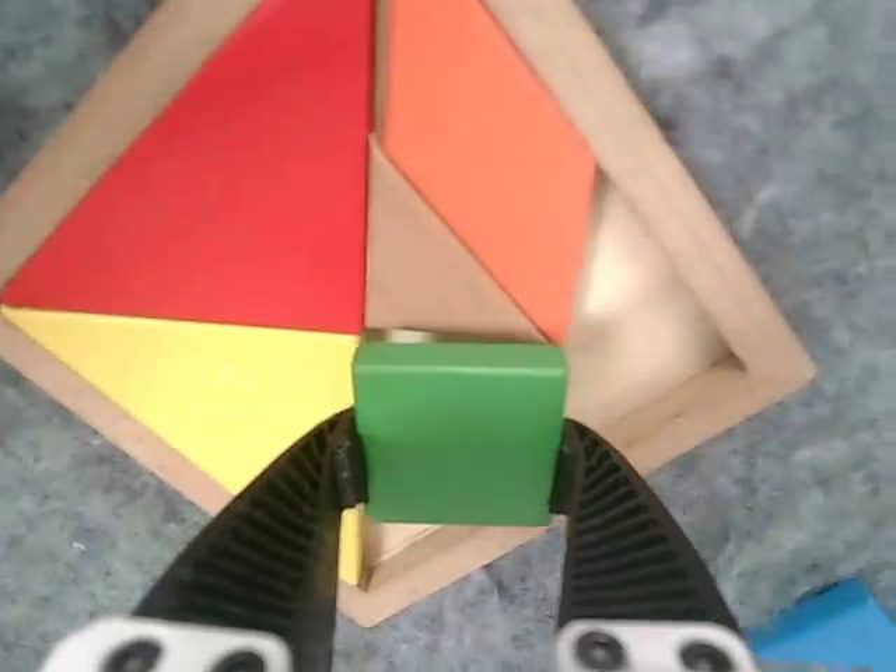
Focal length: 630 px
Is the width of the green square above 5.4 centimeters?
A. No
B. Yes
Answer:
A
